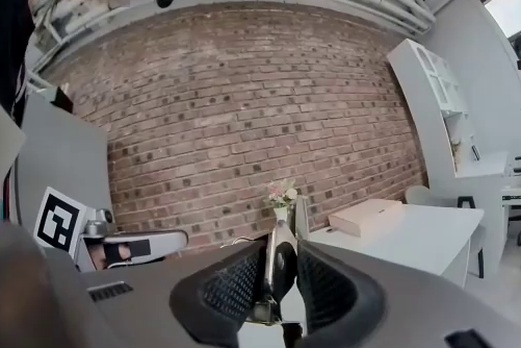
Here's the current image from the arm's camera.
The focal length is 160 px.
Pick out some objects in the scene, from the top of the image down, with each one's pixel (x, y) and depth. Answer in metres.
flower bouquet: [281, 195], 0.633 m
beige cardboard box: [367, 218], 0.645 m

